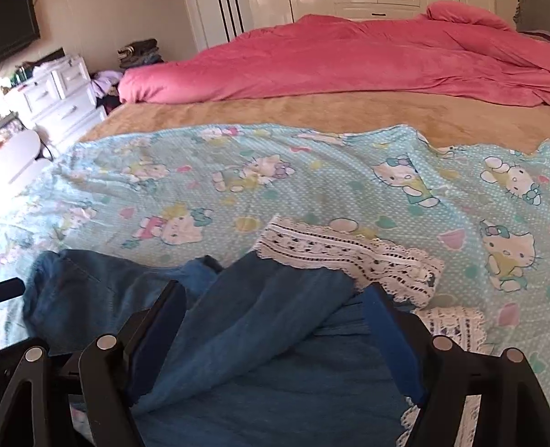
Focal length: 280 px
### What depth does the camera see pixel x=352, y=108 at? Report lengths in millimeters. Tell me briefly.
Pixel x=352, y=108 lies at roughly 571 mm from the camera.

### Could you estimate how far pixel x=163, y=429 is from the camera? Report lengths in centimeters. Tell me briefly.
Pixel x=163, y=429 has a depth from the camera of 17.8 cm.

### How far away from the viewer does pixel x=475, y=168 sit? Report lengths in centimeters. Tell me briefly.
Pixel x=475, y=168 sits 35.7 cm from the camera.

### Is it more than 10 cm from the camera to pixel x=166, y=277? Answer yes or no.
yes

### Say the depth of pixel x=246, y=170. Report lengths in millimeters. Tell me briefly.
Pixel x=246, y=170 is at a depth of 443 mm.

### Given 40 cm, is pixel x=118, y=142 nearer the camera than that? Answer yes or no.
no

